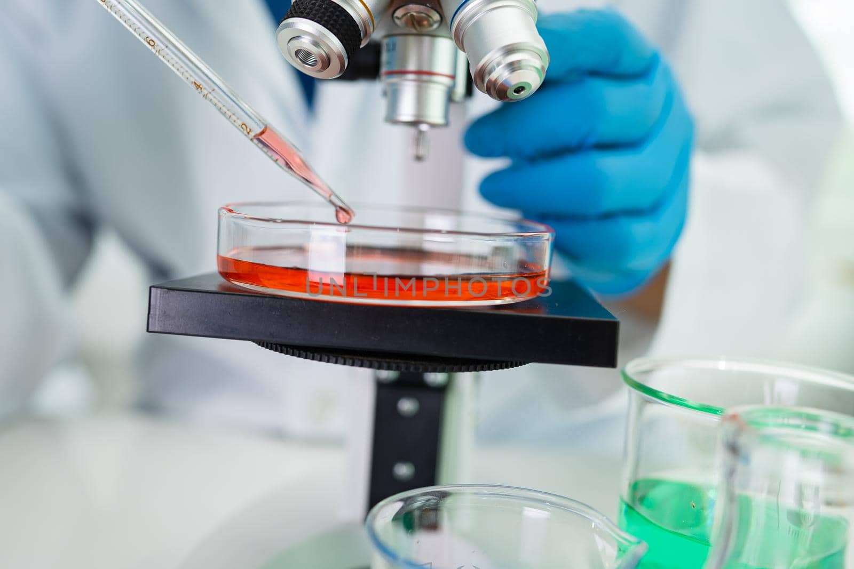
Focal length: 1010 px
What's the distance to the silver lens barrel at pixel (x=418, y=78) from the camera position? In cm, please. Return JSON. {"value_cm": 27}
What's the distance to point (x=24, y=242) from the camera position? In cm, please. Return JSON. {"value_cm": 48}
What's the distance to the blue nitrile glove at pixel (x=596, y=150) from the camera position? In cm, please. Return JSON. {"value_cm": 38}
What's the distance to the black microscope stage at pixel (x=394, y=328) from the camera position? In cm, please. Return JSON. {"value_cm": 25}
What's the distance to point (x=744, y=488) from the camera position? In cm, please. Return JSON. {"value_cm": 20}
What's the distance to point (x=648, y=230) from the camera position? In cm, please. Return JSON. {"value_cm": 39}
